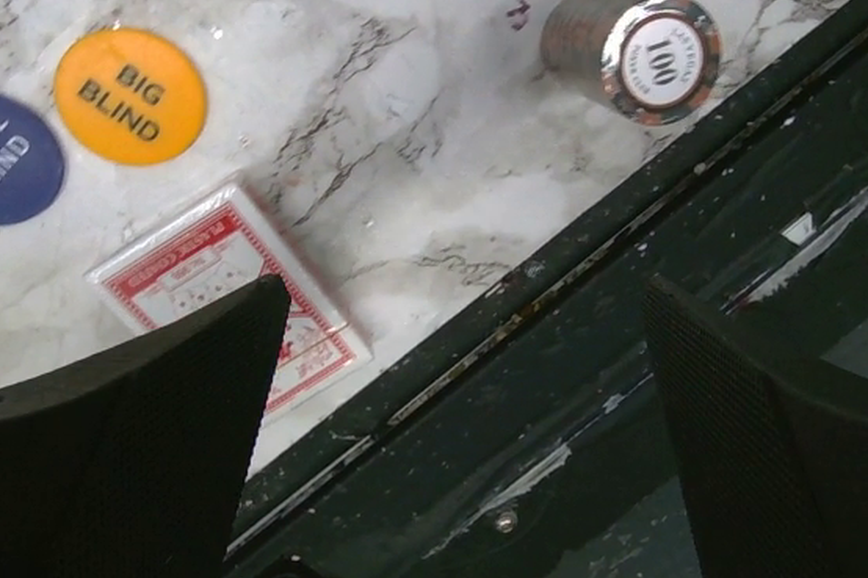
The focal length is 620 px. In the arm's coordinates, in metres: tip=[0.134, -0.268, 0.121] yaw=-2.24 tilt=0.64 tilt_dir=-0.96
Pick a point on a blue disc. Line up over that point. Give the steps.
Blue disc: pixel (24, 157)
Going straight down, the gripper lands at: (417, 188)
Offset right in the picture ≈ -0.140 m
Offset up in the picture ≈ 0.018 m
Picture right, in the arm's axes = (cos(yaw), sin(yaw)) = (cos(-2.24), sin(-2.24)) = (-0.620, -0.784)
Picture up, in the arm's axes = (-sin(yaw), cos(yaw)) = (0.784, -0.620)
Move = offset right × picture right + offset up × picture up = -0.140 × (-0.620, -0.784) + 0.018 × (0.784, -0.620) = (0.101, 0.099) m
Target = tip + move = (0.134, -0.268) + (0.101, 0.099) = (0.235, -0.169) m
Distance to move = √(0.101² + 0.099²) = 0.141 m
Already lined up (within 0.02 m)? 0.141 ≥ 0.02, so no
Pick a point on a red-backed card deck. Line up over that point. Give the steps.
Red-backed card deck: pixel (220, 243)
Going straight down, the gripper lands at: (417, 188)
Offset right in the picture ≈ -0.074 m
Offset up in the picture ≈ -0.013 m
Picture right, in the arm's axes = (cos(yaw), sin(yaw)) = (cos(-2.24), sin(-2.24)) = (-0.620, -0.784)
Picture up, in the arm's axes = (-sin(yaw), cos(yaw)) = (0.784, -0.620)
Move = offset right × picture right + offset up × picture up = -0.074 × (-0.620, -0.784) + (-0.013) × (0.784, -0.620) = (0.036, 0.066) m
Target = tip + move = (0.134, -0.268) + (0.036, 0.066) = (0.170, -0.202) m
Distance to move = √(0.036² + 0.066²) = 0.075 m
Already lined up (within 0.02 m)? 0.075 ≥ 0.02, so no
